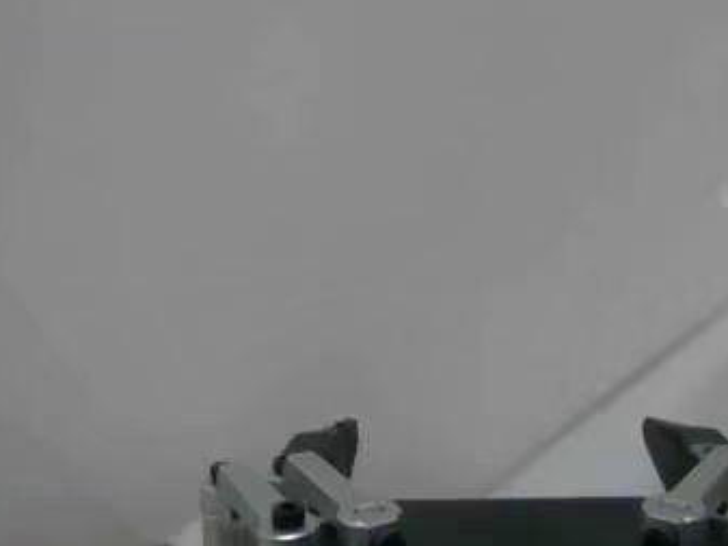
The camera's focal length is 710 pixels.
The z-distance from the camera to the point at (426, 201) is 0.70 m.
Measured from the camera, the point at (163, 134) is 0.72 m away.
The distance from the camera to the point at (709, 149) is 0.64 m.
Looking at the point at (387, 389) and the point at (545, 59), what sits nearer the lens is the point at (545, 59).
